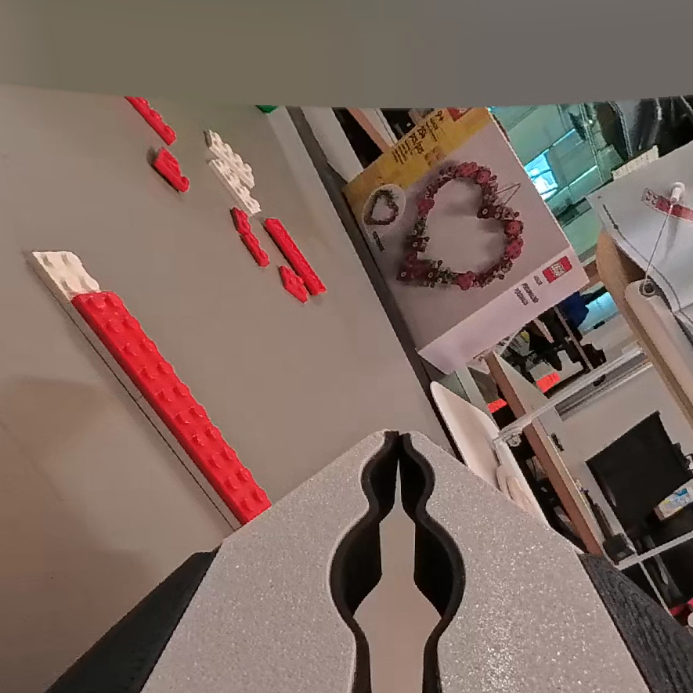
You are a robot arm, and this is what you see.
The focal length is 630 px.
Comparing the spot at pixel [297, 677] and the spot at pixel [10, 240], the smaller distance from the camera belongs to the spot at pixel [297, 677].
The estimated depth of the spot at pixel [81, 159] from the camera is 26.3 centimeters.
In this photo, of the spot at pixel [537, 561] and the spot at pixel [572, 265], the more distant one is the spot at pixel [572, 265].
